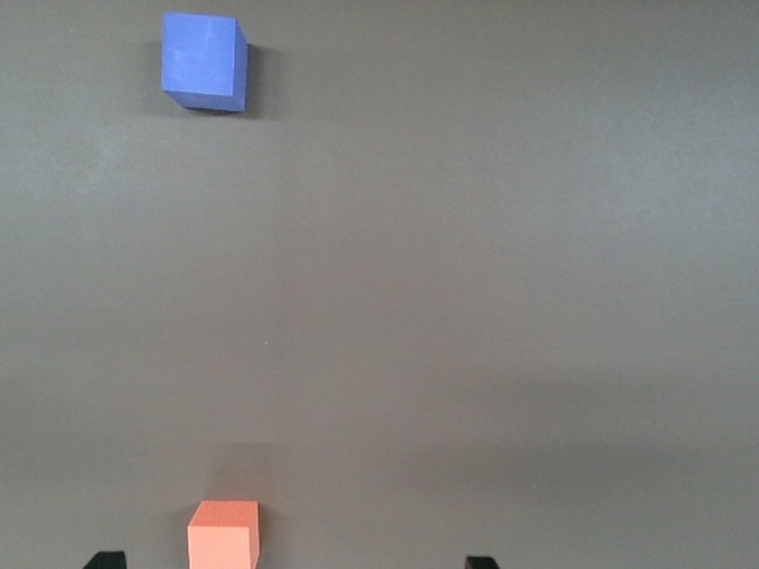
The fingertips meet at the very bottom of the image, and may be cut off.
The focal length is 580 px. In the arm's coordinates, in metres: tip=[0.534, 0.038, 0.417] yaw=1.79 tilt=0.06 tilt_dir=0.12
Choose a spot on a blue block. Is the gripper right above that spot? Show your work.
Blue block: pixel (205, 48)
Spot straight below the gripper: (326, 343)
Error right in the image ≈ -0.095 m
Error up in the image ≈ 0.255 m
Image right, in the arm's axes = (cos(yaw), sin(yaw)) = (cos(1.79), sin(1.79)) = (-0.217, 0.976)
Image up, in the arm's axes = (-sin(yaw), cos(yaw)) = (-0.976, -0.217)
Move = error right * image right + error up * image up = -0.095 * (-0.217, 0.976) + 0.255 * (-0.976, -0.217) = (-0.228, -0.148) m
New position = tip + move = (0.534, 0.038) + (-0.228, -0.148) = (0.306, -0.110) m
Length of the move = sqrt((-0.228)^2 + (-0.148)^2) = 0.272 m
Lined up (within 0.02 m)? 0.272 >= 0.02, so no
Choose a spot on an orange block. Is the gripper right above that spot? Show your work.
Orange block: pixel (224, 526)
Spot straight below the gripper: (326, 343)
Error right in the image ≈ -0.101 m
Error up in the image ≈ -0.171 m
Image right, in the arm's axes = (cos(yaw), sin(yaw)) = (cos(1.79), sin(1.79)) = (-0.217, 0.976)
Image up, in the arm's axes = (-sin(yaw), cos(yaw)) = (-0.976, -0.217)
Move = error right * image right + error up * image up = -0.101 * (-0.217, 0.976) + (-0.171) * (-0.976, -0.217) = (0.189, -0.061) m
New position = tip + move = (0.534, 0.038) + (0.189, -0.061) = (0.723, -0.023) m
Length of the move = sqrt(0.189^2 + (-0.061)^2) = 0.199 m
Lined up (within 0.02 m)? 0.199 >= 0.02, so no
